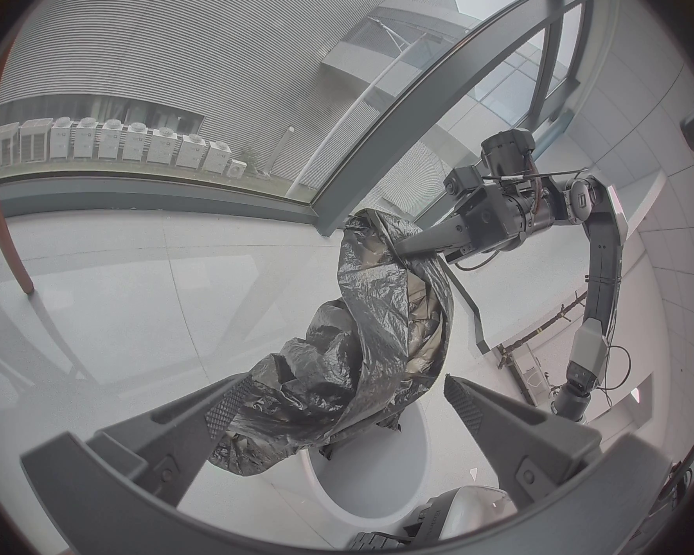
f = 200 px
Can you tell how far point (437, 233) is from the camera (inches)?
7
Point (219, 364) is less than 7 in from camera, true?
No
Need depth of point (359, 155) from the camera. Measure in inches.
31
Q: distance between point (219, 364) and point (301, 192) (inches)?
29
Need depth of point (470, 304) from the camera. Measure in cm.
264
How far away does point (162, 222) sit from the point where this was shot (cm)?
39
